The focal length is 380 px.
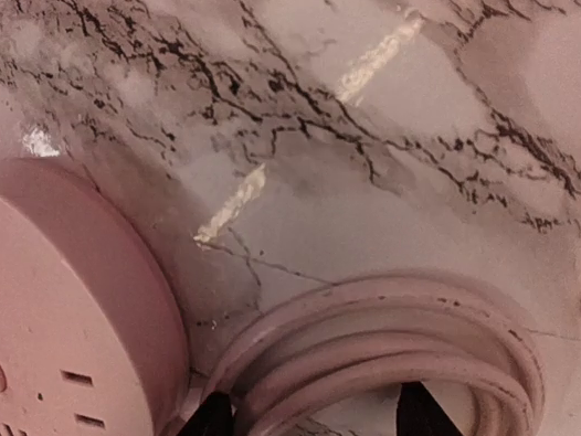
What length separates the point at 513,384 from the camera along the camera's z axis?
86 mm

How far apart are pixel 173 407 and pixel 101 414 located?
21 mm

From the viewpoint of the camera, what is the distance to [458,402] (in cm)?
9.7

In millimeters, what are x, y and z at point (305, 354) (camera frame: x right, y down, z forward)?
(4, 34, 91)

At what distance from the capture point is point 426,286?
9.0 cm

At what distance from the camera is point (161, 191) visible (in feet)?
0.292

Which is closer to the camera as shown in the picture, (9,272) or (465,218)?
(9,272)

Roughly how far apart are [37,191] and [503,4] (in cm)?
11.9

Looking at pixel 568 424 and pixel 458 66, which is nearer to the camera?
pixel 458 66

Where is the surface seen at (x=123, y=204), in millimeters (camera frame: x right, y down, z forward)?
(-42, -3, 90)

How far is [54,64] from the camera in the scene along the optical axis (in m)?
0.083

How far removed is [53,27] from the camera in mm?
81

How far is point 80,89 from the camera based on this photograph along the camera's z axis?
0.278 ft

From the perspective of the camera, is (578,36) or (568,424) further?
(568,424)

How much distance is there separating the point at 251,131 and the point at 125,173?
3.3 centimetres

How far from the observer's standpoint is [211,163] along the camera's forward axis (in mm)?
87

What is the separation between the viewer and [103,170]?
8.9 centimetres

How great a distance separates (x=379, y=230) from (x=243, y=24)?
0.189 feet

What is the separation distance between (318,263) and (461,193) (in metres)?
0.038

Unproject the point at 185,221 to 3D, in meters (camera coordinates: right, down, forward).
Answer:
(-0.026, 0.001, 0.090)

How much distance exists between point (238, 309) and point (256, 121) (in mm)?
46
